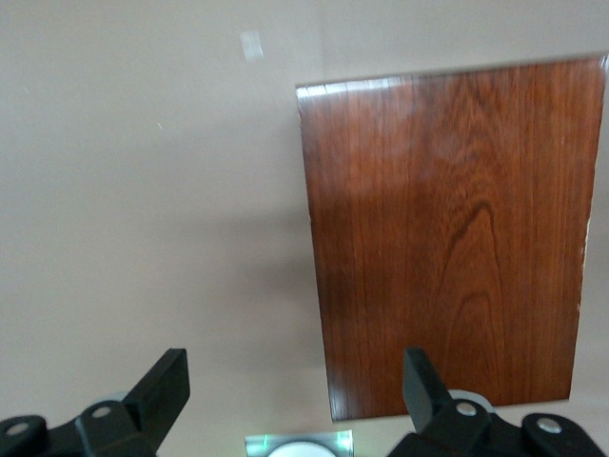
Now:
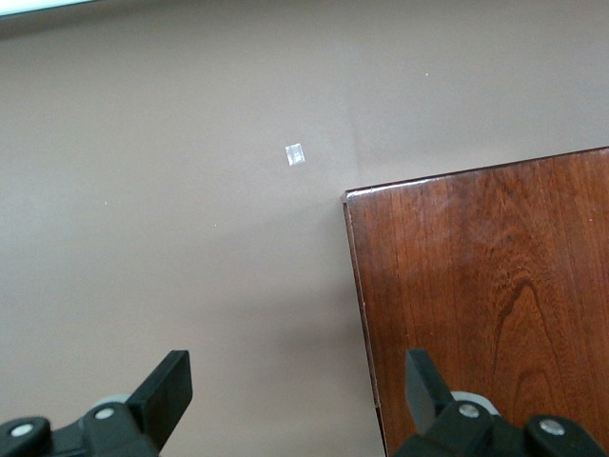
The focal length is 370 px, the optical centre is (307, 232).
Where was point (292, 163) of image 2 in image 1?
[248, 56]
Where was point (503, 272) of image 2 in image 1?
[462, 192]
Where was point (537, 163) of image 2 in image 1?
[517, 69]
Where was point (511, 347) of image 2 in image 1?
[459, 270]
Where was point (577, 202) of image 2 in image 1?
[552, 118]
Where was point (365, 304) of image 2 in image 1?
[311, 218]
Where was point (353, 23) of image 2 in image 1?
out of view
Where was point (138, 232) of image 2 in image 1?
[70, 129]
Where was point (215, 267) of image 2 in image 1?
[161, 173]
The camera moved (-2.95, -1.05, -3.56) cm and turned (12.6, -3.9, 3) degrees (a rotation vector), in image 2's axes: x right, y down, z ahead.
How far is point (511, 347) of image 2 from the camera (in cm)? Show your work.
In image 1: (459, 270)
Lens distortion: small
Corrected for the turn = (459, 270) rotated by (-12.6, 3.9, -3) degrees = (502, 349)
Parallax in x = 502 - 511 = -9 px, too small to triangulate
Estimated depth ≈ 35.7 cm
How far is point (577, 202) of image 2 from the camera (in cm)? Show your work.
In image 1: (552, 118)
Lens distortion: small
Corrected for the turn = (552, 118) rotated by (-12.6, 3.9, -3) degrees = (573, 186)
Parallax in y = 186 - 202 = -16 px
Pixels from centre = 186 - 232 = -46 px
Depth = (focal length * move down - pixels from centre * move ahead) / parallax = (370 * (-1.05) - (-46) * (-3.56)) / (-16) = (-388.5 - 163.76) / (-16) = -552.26 / (-16) = 34.5 cm
